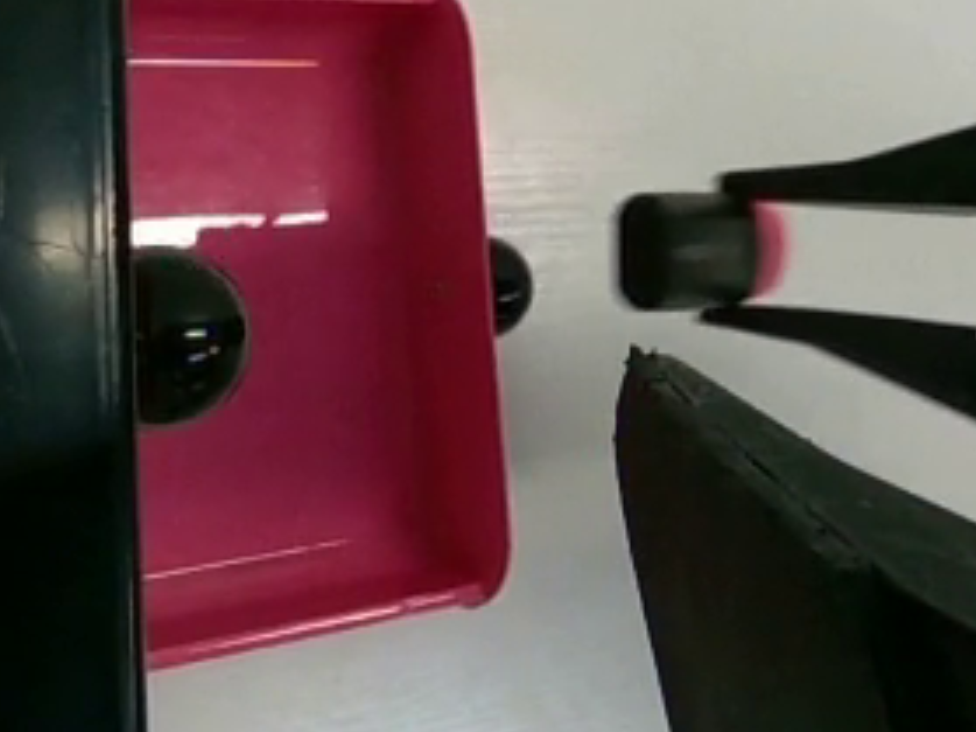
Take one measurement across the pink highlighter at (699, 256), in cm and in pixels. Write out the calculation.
Physical size: about 2.4 cm
Edges: (699, 194), (699, 309)
Size in the image = 309 - 194 = 115 px
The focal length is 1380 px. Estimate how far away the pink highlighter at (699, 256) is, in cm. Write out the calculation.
Distance = focal length * physical size / size in the image = 1380 * 2.4 / 115 = 28.8 cm
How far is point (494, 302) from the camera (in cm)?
39.3
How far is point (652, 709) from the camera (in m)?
0.445
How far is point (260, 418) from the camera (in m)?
0.389
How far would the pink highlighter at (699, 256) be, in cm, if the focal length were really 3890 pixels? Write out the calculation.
Distance = focal length * physical size / size in the image = 3890 * 2.4 / 115 = 81.2 cm
